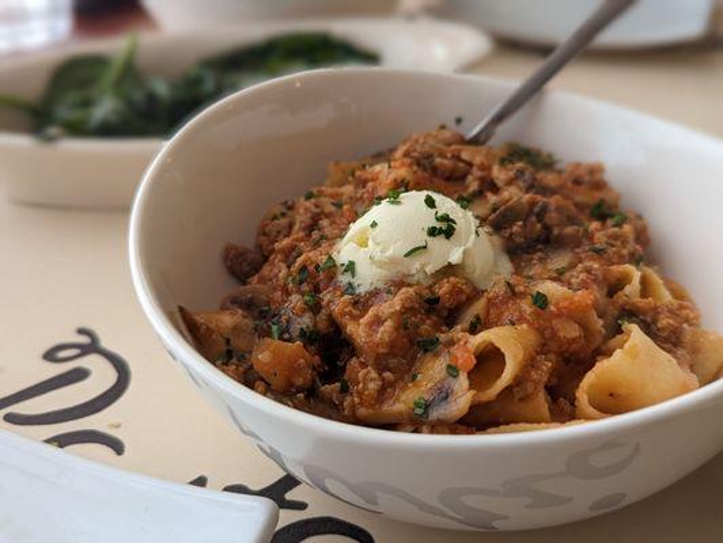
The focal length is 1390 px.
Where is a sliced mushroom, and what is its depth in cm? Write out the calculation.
Pixel: (220, 331)
Opposite edges: (184, 322), (256, 340)
Size in pixels = √((256 − 184)² + (340 − 322)²) = 74 px
Real size ≈ 2.1 cm
Depth = focal length × real size / size in pixels = 1390 × 2.1 / 74 = 39.4 cm
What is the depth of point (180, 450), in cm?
40.6
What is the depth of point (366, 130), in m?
0.476
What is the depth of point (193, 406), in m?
0.424
